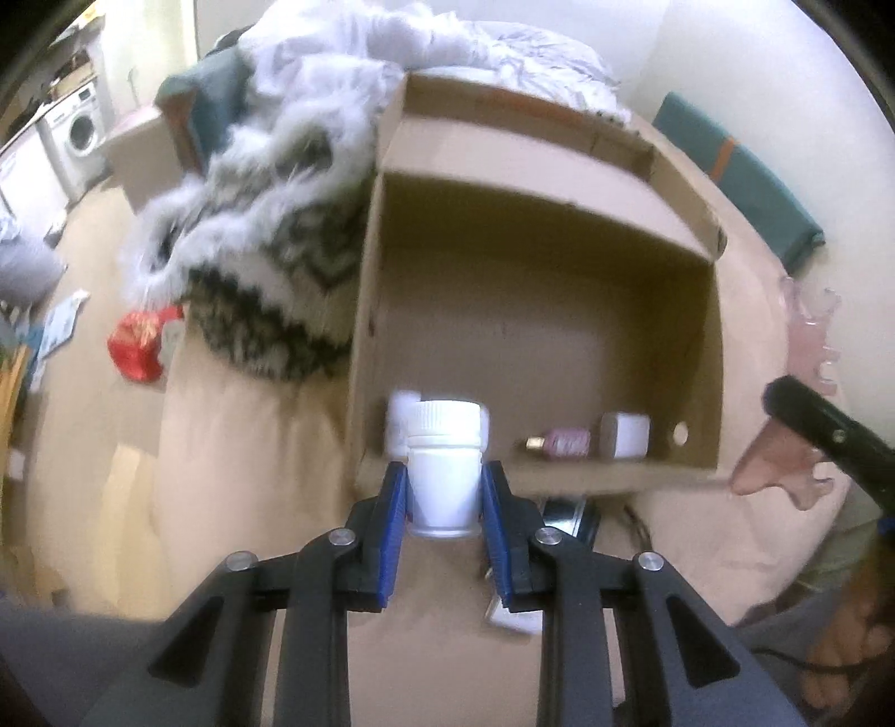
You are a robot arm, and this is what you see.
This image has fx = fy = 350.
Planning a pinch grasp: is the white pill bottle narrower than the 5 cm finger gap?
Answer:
yes
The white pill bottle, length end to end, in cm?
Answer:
4.6
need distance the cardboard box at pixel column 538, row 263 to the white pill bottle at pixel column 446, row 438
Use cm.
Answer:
24.1
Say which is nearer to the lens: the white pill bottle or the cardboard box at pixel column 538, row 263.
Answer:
white pill bottle
